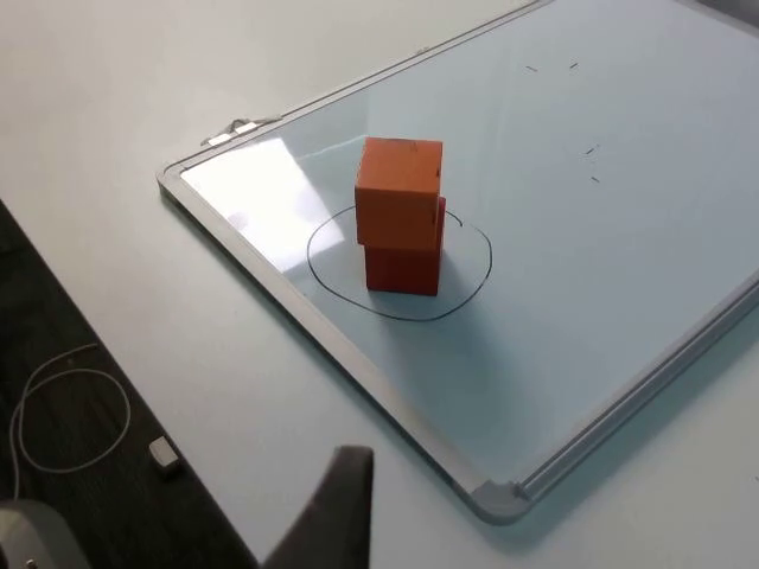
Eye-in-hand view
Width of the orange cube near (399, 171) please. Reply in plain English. It measures about 5.0 centimeters.
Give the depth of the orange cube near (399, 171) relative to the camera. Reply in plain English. It's roughly 44.1 centimeters from the lens.
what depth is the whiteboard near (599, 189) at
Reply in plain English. Depth: 58.8 centimeters.
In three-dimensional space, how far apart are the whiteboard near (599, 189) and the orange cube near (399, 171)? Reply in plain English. Approximately 22.3 centimeters.
